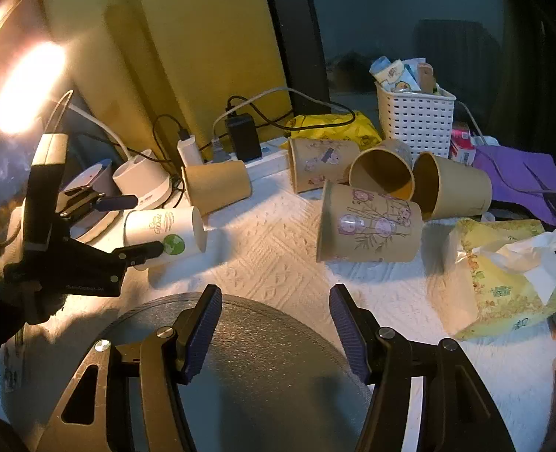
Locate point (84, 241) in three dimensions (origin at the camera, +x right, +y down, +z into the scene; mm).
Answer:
(-349, 27, 297)

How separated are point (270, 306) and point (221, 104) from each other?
29.2cm

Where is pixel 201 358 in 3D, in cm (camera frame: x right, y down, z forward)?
(-3.1, 5.3, 7.7)

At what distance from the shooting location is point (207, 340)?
0.09m

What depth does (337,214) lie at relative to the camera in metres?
0.16

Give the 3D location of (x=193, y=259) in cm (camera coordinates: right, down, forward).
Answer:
(-9.6, 3.8, 24.3)

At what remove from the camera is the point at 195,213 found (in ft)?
0.76

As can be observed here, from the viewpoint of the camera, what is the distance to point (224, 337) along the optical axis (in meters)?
0.17

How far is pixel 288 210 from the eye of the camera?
0.27 meters

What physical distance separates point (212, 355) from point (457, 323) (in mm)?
193

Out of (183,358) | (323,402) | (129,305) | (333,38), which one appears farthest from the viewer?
(333,38)

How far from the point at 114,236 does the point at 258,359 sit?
12.48 inches

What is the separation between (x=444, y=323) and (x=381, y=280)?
0.230 feet

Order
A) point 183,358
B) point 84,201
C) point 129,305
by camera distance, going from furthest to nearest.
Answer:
1. point 129,305
2. point 84,201
3. point 183,358

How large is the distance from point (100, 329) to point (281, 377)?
21.9 cm

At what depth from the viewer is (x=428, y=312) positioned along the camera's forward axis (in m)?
0.14

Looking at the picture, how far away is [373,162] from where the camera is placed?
0.751 ft

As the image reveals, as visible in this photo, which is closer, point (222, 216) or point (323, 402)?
point (323, 402)

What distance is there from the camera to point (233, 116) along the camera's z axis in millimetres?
296

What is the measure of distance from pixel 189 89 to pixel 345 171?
0.26m

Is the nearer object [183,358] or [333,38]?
[183,358]

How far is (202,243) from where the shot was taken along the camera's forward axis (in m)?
0.24

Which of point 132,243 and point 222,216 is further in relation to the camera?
point 222,216
